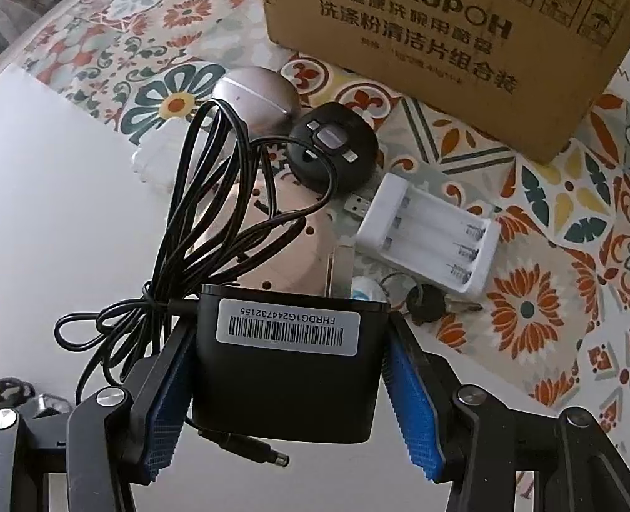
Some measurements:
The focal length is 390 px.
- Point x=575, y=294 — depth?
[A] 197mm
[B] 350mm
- A
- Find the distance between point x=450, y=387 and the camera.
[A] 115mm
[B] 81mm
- B
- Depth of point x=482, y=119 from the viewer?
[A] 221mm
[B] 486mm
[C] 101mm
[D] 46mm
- A
